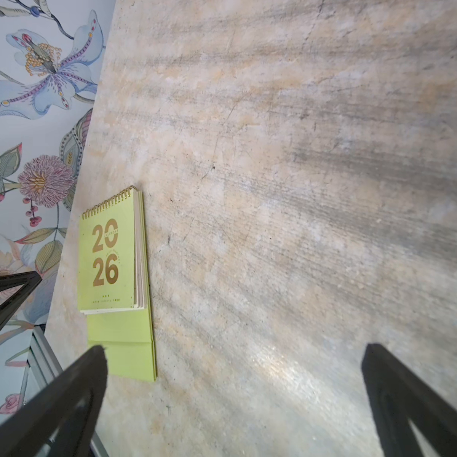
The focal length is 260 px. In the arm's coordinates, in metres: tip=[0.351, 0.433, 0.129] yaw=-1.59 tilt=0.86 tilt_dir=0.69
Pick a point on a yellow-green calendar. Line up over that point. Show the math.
Yellow-green calendar: pixel (107, 261)
Spot straight below the gripper: (326, 315)
Error right in the image ≈ -0.277 m
Error up in the image ≈ 0.033 m
Image right, in the arm's axes = (cos(yaw), sin(yaw)) = (cos(-1.59), sin(-1.59)) = (-0.019, -1.000)
Image up, in the arm's axes = (-sin(yaw), cos(yaw)) = (1.000, -0.019)
Move = error right × image right + error up × image up = -0.277 × (-0.019, -1.000) + 0.033 × (1.000, -0.019) = (0.038, 0.276) m
Goal = tip + move = (0.351, 0.433) + (0.038, 0.276) = (0.389, 0.709) m
Length of the move = √(0.038² + 0.276²) = 0.279 m
Lined up before the move (within 0.02 m)? 0.279 ≥ 0.02, so no
